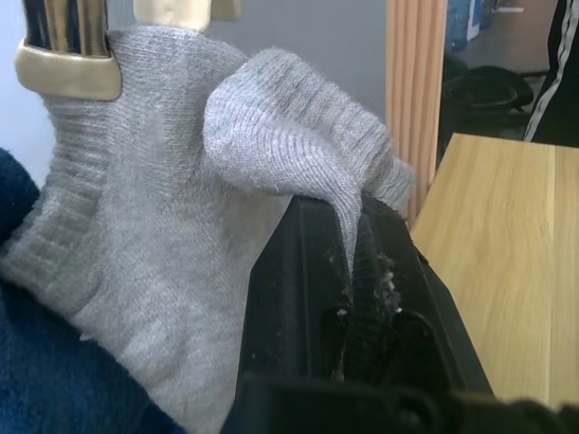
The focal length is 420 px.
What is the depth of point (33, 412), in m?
0.091
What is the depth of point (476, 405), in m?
0.050
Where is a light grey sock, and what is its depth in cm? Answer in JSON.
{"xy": [276, 127], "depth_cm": 8.9}
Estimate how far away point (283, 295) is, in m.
0.063
